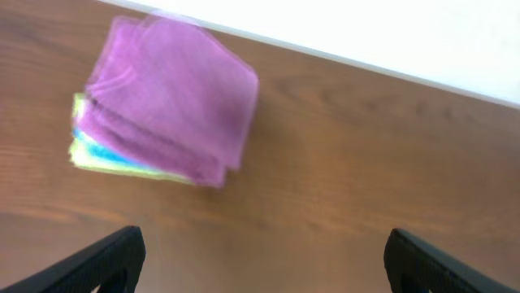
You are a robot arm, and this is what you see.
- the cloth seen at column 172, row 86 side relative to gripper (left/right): left
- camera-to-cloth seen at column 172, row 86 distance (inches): 10.3
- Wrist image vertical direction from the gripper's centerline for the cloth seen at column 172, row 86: up
